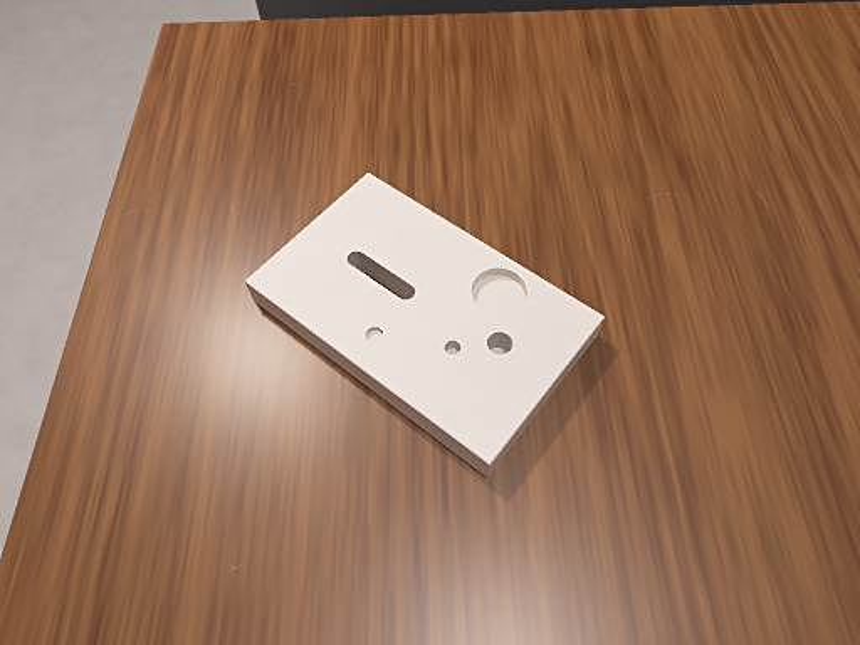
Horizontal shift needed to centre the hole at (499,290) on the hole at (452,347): 4 cm
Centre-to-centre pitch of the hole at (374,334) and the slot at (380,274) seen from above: 3 cm
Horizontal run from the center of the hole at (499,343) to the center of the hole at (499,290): 3 cm
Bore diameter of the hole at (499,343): 1 cm
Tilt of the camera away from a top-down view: 31°
